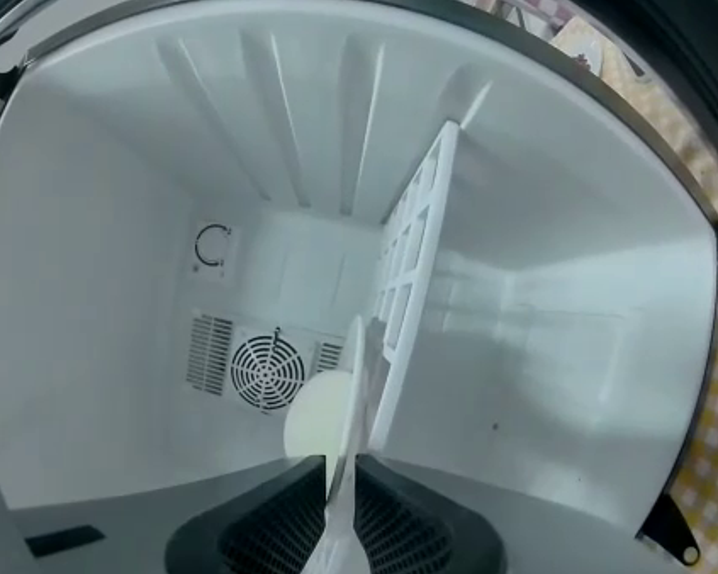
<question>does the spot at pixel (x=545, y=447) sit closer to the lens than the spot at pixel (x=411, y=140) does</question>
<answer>Nope.</answer>
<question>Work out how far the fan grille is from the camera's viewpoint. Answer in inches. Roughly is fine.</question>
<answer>10 in.</answer>
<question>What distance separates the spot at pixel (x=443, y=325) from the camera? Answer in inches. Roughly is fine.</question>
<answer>11 in.</answer>
